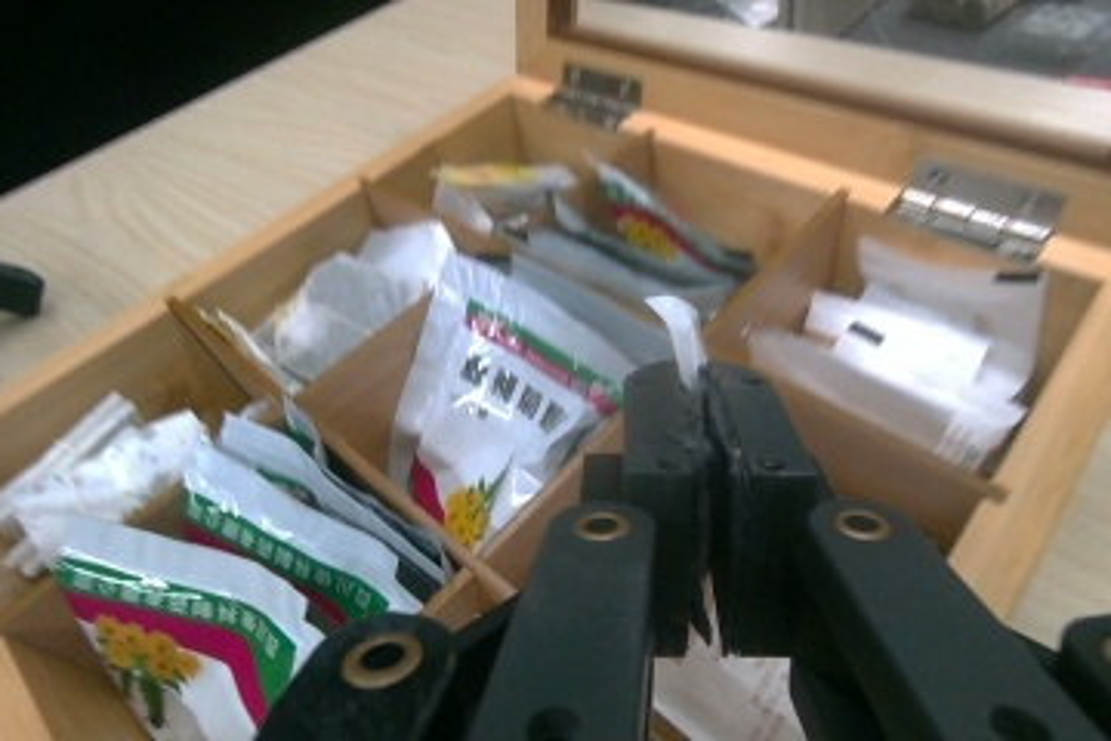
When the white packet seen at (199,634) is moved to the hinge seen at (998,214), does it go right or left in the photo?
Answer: Right.
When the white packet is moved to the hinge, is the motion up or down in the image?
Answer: Up.
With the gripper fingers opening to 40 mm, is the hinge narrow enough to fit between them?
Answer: Yes.
